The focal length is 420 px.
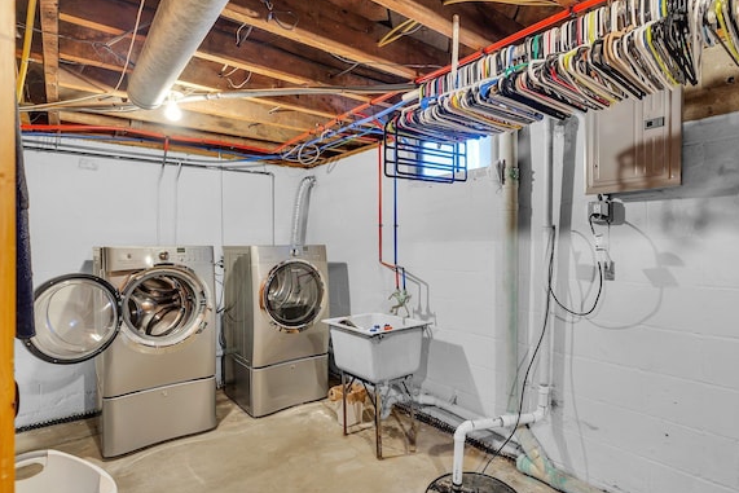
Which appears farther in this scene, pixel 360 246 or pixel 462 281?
pixel 360 246

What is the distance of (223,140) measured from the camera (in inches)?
149

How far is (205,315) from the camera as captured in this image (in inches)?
121

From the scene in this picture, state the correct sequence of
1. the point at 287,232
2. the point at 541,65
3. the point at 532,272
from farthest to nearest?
the point at 287,232, the point at 532,272, the point at 541,65

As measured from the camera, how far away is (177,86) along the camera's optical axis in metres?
2.56

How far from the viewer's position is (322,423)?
317cm

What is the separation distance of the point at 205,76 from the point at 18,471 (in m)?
2.16

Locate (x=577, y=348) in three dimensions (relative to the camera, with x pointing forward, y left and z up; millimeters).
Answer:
(2244, -1145, -562)

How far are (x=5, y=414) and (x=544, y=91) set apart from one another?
5.50ft

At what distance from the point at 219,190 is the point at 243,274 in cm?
112

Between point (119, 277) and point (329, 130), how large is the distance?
5.85 ft

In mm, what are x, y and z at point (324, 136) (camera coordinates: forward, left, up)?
(3332, 354, 866)

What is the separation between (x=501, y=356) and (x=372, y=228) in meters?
1.63

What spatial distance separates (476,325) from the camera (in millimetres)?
2816

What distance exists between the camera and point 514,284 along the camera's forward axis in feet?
8.25

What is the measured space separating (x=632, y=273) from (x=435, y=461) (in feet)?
5.33

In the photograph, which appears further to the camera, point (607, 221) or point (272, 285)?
point (272, 285)

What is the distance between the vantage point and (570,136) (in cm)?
229

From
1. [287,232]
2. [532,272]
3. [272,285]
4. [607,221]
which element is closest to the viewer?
[607,221]

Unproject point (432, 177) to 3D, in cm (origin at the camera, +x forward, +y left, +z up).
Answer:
(247, -38, 40)

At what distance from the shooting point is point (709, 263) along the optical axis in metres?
1.76

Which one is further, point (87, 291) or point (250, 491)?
point (87, 291)

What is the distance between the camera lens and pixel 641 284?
77.9 inches
